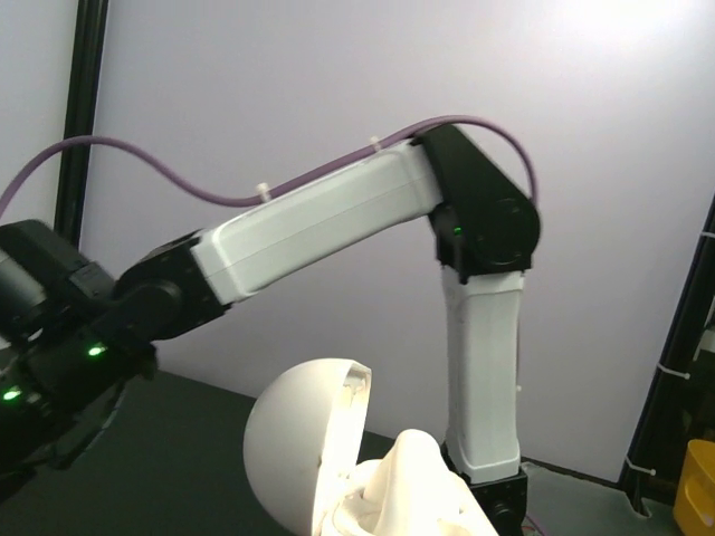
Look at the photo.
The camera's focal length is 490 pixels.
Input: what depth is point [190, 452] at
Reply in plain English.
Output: Looks like 24.9 in.
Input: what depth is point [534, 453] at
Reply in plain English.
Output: Looks like 29.5 in.
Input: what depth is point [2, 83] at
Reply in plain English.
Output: Looks like 29.2 in.
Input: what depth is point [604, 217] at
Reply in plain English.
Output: Looks like 26.9 in.
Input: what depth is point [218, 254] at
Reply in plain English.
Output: Looks like 13.1 in.
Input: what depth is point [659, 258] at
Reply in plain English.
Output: Looks like 26.5 in.
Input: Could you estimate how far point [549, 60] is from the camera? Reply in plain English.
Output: Its depth is about 26.5 in.
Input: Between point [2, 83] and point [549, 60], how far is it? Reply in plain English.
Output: Approximately 30.9 in.
